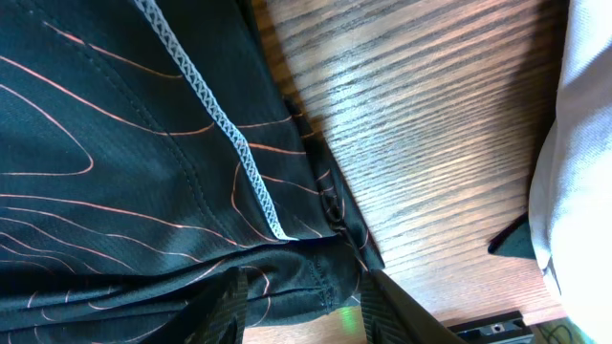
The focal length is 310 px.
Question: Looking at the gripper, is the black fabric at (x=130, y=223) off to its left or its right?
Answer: left

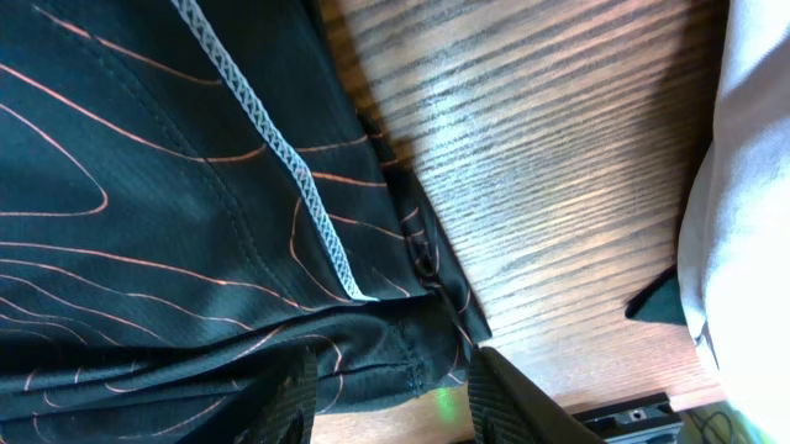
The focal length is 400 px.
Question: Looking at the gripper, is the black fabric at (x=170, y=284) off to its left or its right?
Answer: left

